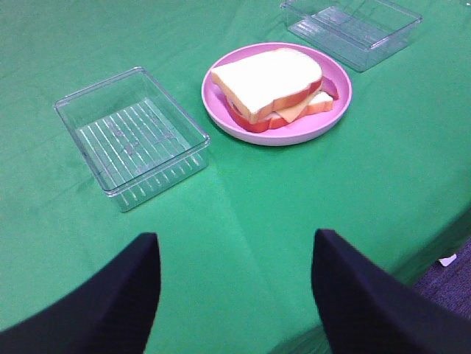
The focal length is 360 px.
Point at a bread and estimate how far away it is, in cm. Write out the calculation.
Pixel: (268, 81)
Endpoints: (227, 98), (320, 67)
Size in the image = sqrt((320 - 227)^2 + (98 - 67)^2) = 98 px
Actual size: about 13.6 cm
Distance from the camera = focal length * actual size / size in the image = 360 * 13.6 / 98 = 50.0 cm
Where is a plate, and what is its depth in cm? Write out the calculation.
Pixel: (310, 127)
Endpoints: (202, 94), (351, 94)
Size in the image = 351 - 202 = 149 px
Actual size: about 20.8 cm
Distance from the camera = focal length * actual size / size in the image = 360 * 20.8 / 149 = 50.3 cm
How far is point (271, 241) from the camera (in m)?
0.393
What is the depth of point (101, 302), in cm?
7.7
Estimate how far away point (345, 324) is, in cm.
9.3
